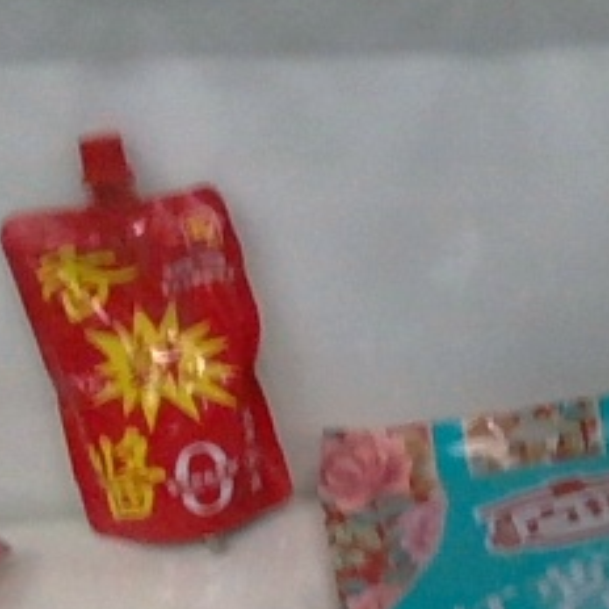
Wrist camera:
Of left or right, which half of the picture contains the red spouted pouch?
Left
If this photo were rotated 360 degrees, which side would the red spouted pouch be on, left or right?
Left
